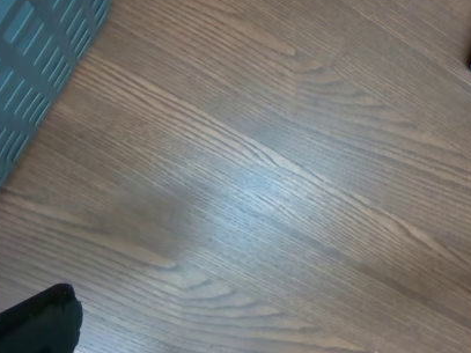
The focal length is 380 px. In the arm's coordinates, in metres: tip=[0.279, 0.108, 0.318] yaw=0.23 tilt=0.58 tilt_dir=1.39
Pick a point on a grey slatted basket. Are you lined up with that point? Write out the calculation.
Grey slatted basket: pixel (1, 21)
Going straight down, the gripper lands at: (185, 224)
Error right in the picture ~ -0.109 m
Error up in the picture ~ 0.120 m
Picture right, in the arm's axes = (cos(yaw), sin(yaw)) = (cos(0.23), sin(0.23)) = (0.974, 0.228)
Picture up, in the arm's axes = (-sin(yaw), cos(yaw)) = (-0.228, 0.974)
Move = error right * picture right + error up * picture up = -0.109 * (0.974, 0.228) + 0.120 * (-0.228, 0.974) = (-0.134, 0.092) m
Goal = tip + move = (0.279, 0.108) + (-0.134, 0.092) = (0.145, 0.200) m
Length of the move = sqrt((-0.134)**2 + 0.092**2) = 0.163 m
Lined up (within 0.02 m)? 0.163 >= 0.02, so no
